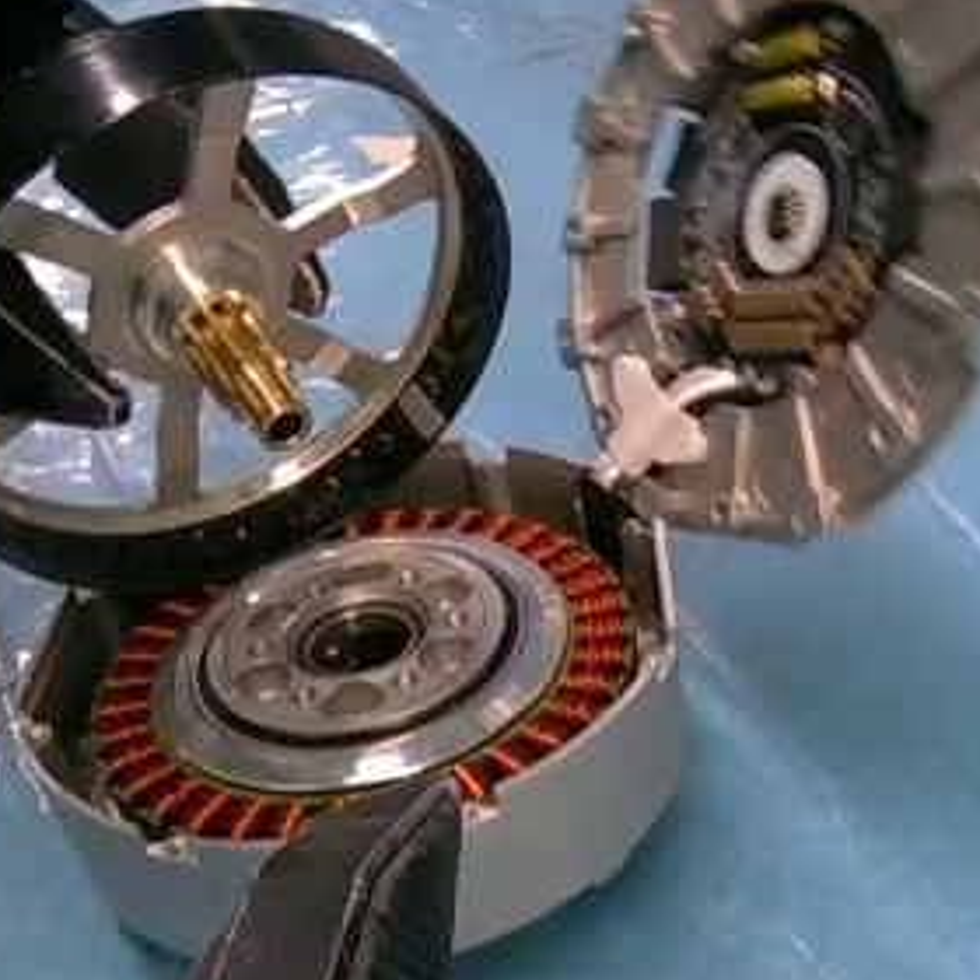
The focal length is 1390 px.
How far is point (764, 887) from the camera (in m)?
0.204
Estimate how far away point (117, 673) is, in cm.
20.3
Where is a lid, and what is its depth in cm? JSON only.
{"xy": [813, 131], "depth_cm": 19.0}
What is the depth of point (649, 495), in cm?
21.6
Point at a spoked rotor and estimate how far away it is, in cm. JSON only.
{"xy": [208, 306], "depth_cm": 17.0}
